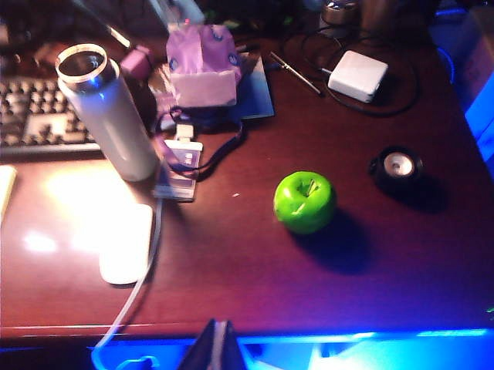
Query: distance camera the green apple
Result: 43.0 cm
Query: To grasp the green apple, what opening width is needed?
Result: 7.8 cm
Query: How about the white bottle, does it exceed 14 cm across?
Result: no
